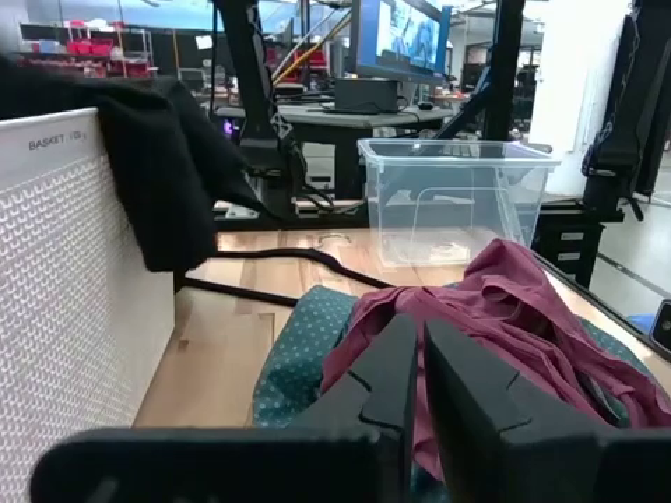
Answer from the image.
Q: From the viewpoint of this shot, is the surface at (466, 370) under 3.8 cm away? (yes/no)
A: no
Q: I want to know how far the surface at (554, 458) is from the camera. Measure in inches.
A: 1.7 in
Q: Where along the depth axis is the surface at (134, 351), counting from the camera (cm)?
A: 33.4 cm
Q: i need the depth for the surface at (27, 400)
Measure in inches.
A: 7.8 in
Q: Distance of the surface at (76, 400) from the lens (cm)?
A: 24.3 cm
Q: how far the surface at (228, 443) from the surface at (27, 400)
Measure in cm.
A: 20.5 cm
